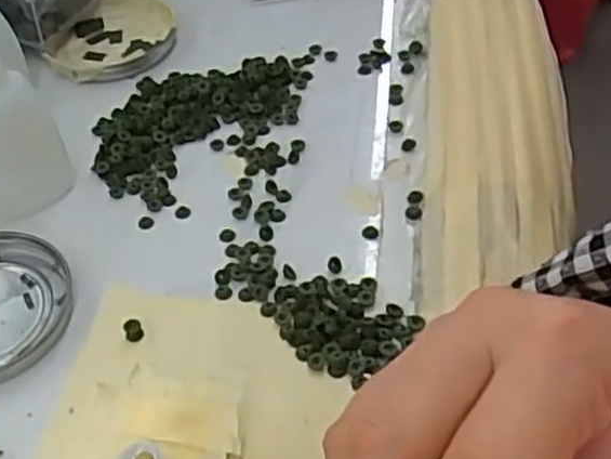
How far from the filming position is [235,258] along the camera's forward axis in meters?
0.346

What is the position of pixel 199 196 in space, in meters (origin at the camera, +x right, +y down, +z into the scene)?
(-0.050, -0.016, 0.373)

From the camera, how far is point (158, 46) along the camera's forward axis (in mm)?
455

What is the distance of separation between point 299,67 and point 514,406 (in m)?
0.302

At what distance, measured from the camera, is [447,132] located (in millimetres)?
384

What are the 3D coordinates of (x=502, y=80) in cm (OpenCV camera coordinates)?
(9.8, -7.5, 41.7)

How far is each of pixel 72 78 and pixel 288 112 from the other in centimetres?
12.6

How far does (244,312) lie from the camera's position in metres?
0.326

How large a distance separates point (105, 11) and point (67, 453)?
0.303 meters

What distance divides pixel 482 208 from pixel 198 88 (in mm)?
164

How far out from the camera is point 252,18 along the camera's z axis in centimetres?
49.5

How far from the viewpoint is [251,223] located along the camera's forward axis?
0.358 meters

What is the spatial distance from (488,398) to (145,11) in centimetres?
37.7

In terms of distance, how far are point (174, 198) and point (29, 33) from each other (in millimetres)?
155

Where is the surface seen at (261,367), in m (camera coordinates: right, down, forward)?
(-0.017, 0.054, 0.306)

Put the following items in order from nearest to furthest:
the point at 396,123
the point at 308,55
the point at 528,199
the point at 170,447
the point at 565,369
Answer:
the point at 565,369 < the point at 170,447 < the point at 528,199 < the point at 396,123 < the point at 308,55

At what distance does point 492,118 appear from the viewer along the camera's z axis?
39.2 cm

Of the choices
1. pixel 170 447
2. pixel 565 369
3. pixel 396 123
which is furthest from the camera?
pixel 396 123

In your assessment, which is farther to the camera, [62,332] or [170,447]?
[62,332]

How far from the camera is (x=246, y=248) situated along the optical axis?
0.346 metres

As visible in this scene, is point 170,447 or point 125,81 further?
point 125,81

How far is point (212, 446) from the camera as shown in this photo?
245 millimetres

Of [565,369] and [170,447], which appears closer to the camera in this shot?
[565,369]
